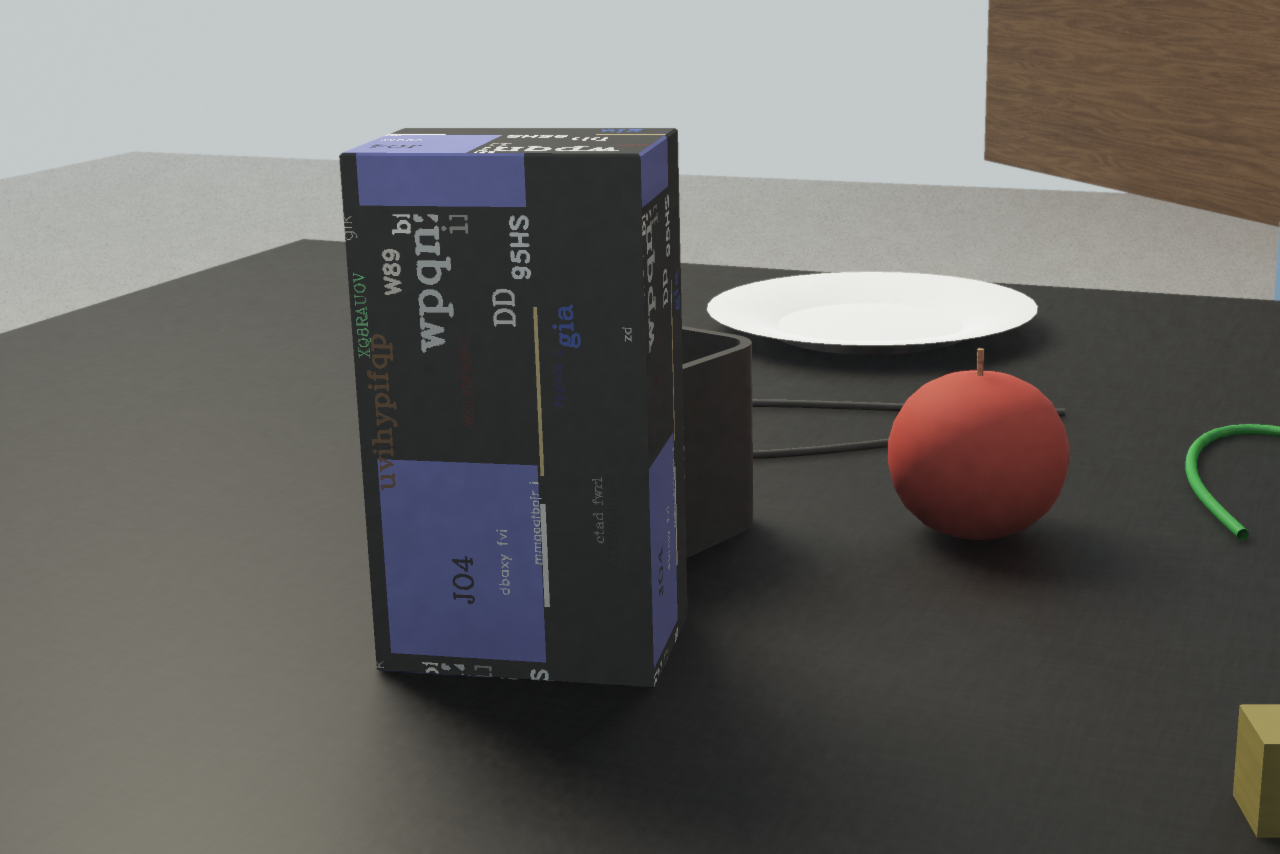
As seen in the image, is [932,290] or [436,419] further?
[932,290]

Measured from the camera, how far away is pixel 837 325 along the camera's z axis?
1023mm

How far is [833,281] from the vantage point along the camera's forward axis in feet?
3.597

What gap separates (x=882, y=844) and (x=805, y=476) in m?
0.312

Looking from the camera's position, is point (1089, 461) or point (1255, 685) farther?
point (1089, 461)

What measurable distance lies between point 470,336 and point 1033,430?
0.229 metres

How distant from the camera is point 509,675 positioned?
58.3 cm

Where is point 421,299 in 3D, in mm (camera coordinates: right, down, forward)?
(-67, -39, 552)

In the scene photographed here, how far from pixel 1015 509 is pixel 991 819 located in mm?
201

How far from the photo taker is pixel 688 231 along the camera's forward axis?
488.8 cm

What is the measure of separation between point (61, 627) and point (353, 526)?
13.2 centimetres

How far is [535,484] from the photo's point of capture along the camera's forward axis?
0.562 m

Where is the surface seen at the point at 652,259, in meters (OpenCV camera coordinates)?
(0.004, -0.051, 0.547)

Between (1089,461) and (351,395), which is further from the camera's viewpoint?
(351,395)

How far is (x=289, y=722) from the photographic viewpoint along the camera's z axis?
1.829ft

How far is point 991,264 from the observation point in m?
4.364

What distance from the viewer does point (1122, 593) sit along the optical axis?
64.0 centimetres
